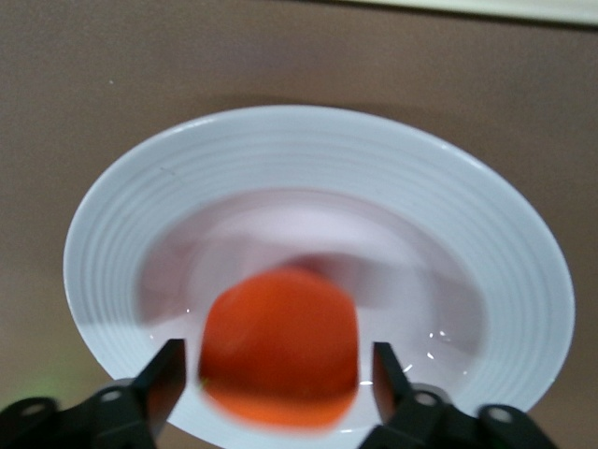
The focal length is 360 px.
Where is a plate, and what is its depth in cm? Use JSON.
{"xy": [451, 267], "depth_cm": 14.1}
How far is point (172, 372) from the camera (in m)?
0.14
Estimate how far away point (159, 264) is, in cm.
16.3
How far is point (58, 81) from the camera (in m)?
0.14
